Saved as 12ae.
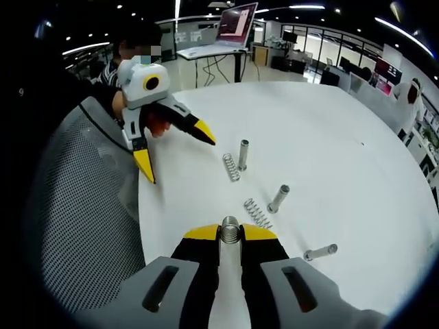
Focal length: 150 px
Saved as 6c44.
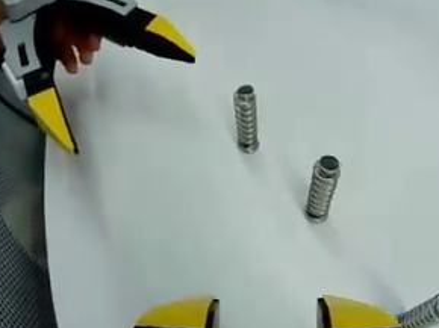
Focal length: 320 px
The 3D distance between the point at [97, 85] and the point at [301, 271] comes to 29 centimeters.
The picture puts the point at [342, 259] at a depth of 19 centimeters.
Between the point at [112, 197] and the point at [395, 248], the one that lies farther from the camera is the point at [112, 197].
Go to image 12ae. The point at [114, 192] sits 19 centimeters from the camera.
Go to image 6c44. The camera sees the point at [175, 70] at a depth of 34 centimeters.
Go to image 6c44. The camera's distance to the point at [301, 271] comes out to 19 centimeters.
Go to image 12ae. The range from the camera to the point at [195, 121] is 24 centimeters.
